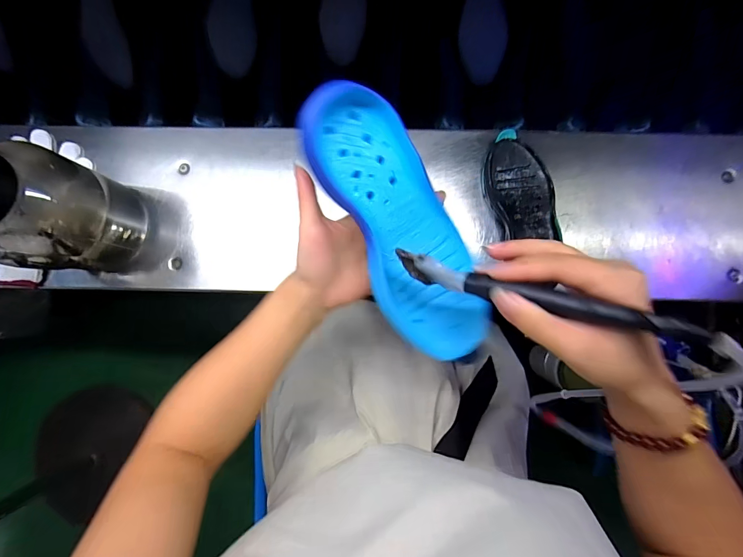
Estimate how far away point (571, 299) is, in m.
0.215
